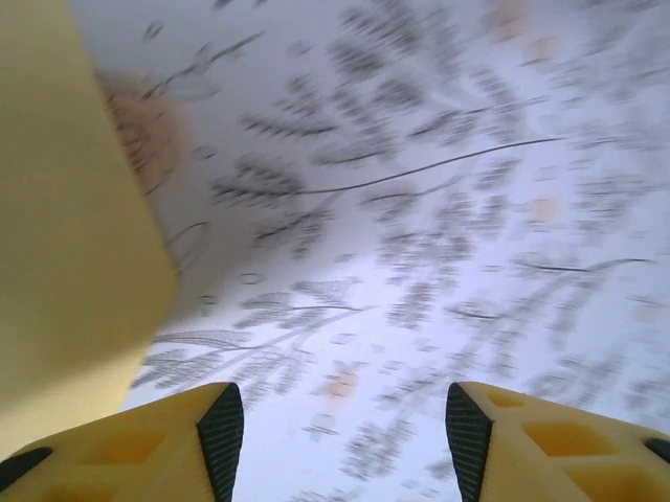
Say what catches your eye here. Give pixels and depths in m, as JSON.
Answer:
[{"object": "paper", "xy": [63, 241], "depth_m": 0.100}]

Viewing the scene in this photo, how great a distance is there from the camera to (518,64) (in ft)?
0.438

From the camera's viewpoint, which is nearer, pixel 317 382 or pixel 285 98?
pixel 285 98

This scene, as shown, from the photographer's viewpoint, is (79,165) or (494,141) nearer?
(79,165)

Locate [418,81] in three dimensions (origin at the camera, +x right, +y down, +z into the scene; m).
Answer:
(0.024, -0.052, 0.122)

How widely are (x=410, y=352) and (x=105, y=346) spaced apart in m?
0.096

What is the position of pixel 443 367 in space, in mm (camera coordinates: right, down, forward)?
(39, 43, 152)

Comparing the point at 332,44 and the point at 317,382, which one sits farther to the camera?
the point at 317,382

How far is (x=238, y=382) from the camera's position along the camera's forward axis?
125mm

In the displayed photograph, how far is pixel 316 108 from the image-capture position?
11.4 centimetres

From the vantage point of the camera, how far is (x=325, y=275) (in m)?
0.127

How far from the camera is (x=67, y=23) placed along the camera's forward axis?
0.296 feet

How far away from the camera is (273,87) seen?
0.108 m

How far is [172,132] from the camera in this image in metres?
0.102

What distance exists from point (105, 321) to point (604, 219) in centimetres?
18.2

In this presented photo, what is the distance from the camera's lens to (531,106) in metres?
0.139

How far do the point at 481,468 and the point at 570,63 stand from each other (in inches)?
5.34

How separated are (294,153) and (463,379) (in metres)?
0.107
